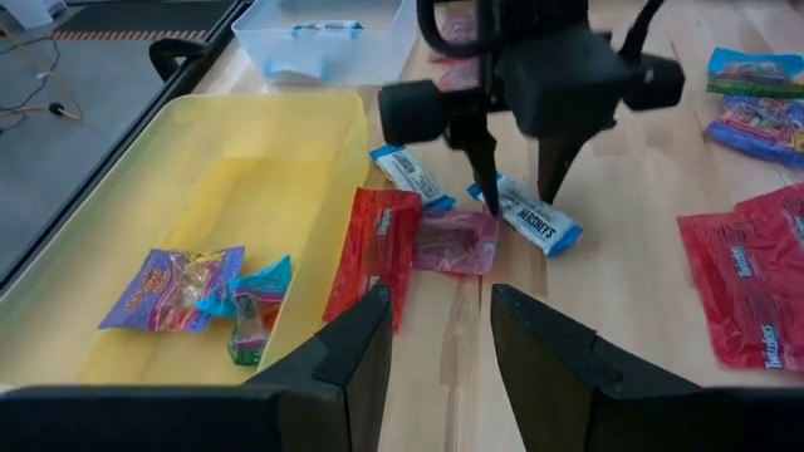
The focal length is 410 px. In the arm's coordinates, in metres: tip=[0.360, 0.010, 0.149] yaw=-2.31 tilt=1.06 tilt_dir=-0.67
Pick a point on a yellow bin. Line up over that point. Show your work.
Yellow bin: at (271, 150)
Going straight down, the gripper lands at: (459, 442)
Offset right in the image ≈ -0.155 m
Offset up in the image ≈ 0.254 m
Image right, in the arm's axes = (cos(yaw), sin(yaw)) = (cos(-2.31), sin(-2.31)) = (-0.674, -0.739)
Image up, in the arm's axes = (-sin(yaw), cos(yaw)) = (0.739, -0.674)
Move = offset right × image right + offset up × image up = -0.155 × (-0.674, -0.739) + 0.254 × (0.739, -0.674) = (0.292, -0.057) m
New position = tip + move = (0.360, 0.010) + (0.292, -0.057) = (0.652, -0.047) m
Length of the move = √(0.292² + (-0.057)²) = 0.298 m
Lined up before moving (within 0.02 m)? 0.298 ≥ 0.02, so no
